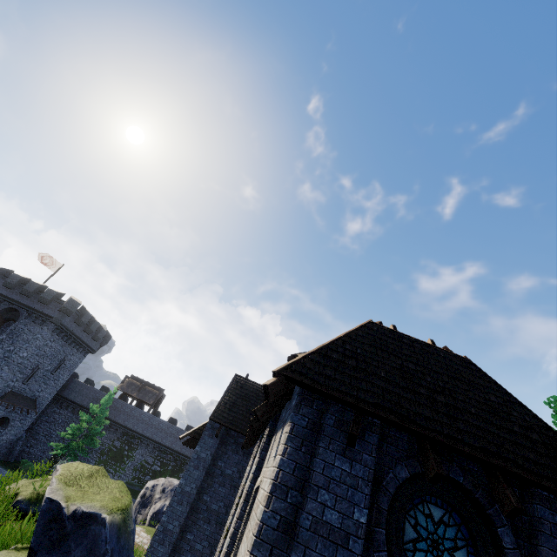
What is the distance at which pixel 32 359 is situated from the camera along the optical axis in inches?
1229

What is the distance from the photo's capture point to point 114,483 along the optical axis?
5395mm

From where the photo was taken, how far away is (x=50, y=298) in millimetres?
32781

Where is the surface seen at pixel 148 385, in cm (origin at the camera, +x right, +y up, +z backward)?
(-2060, -1702, -4409)

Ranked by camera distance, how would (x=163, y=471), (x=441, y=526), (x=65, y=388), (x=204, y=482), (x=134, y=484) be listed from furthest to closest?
(x=65, y=388) > (x=163, y=471) > (x=134, y=484) > (x=204, y=482) > (x=441, y=526)

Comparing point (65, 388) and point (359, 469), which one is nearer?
point (359, 469)

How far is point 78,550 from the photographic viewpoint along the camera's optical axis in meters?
3.81

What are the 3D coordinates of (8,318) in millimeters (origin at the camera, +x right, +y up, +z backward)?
(-31656, -4639, -32625)

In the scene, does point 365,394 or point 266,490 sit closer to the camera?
point 266,490

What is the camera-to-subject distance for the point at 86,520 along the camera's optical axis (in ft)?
13.0

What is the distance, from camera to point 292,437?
199 inches

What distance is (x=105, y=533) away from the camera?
12.8ft

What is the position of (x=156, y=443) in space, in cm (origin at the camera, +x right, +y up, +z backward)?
(-1681, -2267, -3828)

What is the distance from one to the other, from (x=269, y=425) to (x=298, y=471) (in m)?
3.27

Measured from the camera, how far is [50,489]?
4.42 m

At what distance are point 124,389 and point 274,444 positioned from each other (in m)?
44.0

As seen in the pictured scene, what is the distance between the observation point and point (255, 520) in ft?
15.4

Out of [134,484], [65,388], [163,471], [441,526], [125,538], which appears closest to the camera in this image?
[125,538]

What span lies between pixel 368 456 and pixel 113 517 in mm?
4086

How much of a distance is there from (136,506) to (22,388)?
2245cm

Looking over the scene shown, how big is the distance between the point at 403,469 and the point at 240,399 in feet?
43.7

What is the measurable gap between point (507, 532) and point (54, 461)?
49.5 m

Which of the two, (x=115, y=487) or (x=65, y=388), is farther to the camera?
(x=65, y=388)
